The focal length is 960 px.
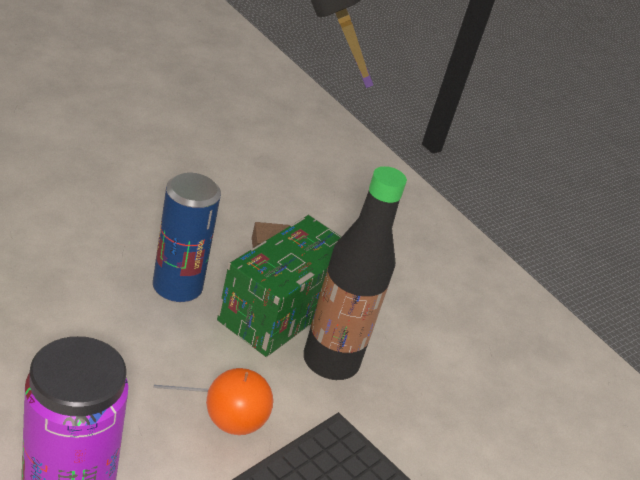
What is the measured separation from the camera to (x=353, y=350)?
0.94 meters

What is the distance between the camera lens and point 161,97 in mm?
1290

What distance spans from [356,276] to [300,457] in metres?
0.17

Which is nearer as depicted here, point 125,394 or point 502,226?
point 125,394

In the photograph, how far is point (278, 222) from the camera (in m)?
1.14

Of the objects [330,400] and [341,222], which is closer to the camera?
[330,400]

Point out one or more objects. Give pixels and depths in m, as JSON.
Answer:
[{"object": "bottle", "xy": [356, 282], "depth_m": 0.879}, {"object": "jar", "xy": [74, 411], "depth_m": 0.688}]

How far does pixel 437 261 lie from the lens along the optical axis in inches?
45.03

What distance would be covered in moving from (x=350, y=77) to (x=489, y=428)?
2051 mm

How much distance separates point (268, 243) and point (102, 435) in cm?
31.6

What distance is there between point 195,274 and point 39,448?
0.966 feet

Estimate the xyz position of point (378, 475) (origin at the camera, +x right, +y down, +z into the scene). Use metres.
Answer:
(0.052, 0.210, 0.858)

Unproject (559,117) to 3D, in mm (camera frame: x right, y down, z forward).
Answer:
(740, -379, 2980)

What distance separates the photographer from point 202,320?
0.98 m

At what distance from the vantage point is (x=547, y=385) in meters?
1.02

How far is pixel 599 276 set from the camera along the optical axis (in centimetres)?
238.1

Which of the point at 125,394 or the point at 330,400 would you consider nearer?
the point at 125,394

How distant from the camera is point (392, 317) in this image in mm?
1050
